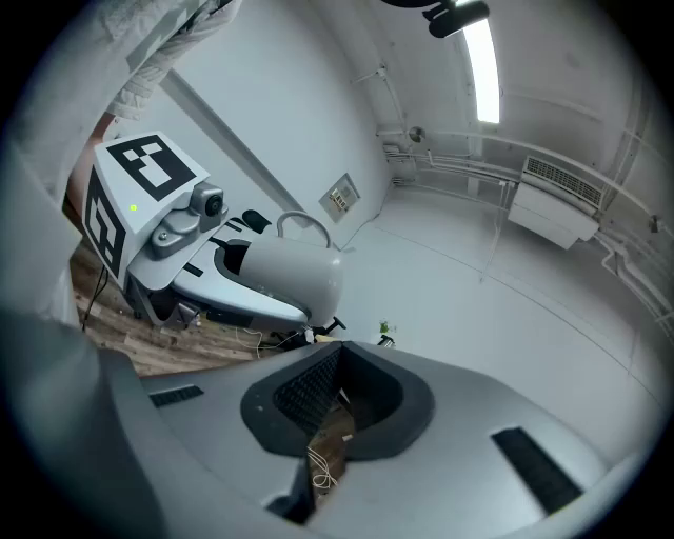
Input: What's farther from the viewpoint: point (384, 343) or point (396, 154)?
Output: Given point (384, 343) and point (396, 154), the farther one from the lens is point (396, 154).
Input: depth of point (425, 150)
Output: Point (425, 150) lies at roughly 5.2 ft from the camera.
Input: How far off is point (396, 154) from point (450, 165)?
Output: A straight line from point (450, 165) to point (396, 154) would be 2.4 ft long.
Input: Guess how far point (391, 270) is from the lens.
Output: Point (391, 270) is at a depth of 6.2 ft.
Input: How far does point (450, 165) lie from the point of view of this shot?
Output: From the viewpoint of this photo, point (450, 165) is 4.8 ft away.
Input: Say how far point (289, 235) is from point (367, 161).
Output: Going straight from point (289, 235) to point (367, 161) covers 4.6 ft.
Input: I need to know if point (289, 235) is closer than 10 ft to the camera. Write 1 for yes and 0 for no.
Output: 1
